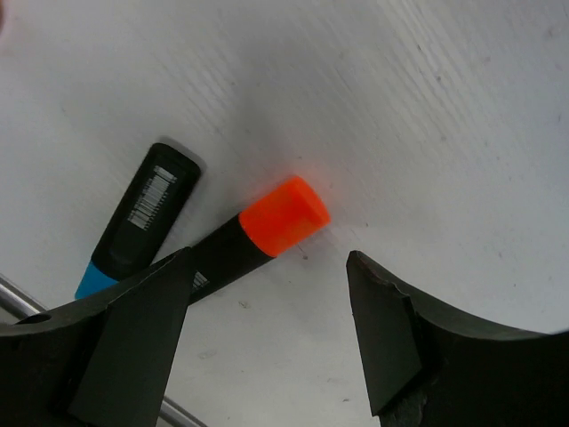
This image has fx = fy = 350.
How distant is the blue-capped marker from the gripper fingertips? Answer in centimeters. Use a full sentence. The straight-line distance between the gripper tips and the blue-capped marker is 6.2 cm.
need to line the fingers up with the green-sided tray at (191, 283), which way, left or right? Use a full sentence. I can't tell, because I don't see any green-sided tray.
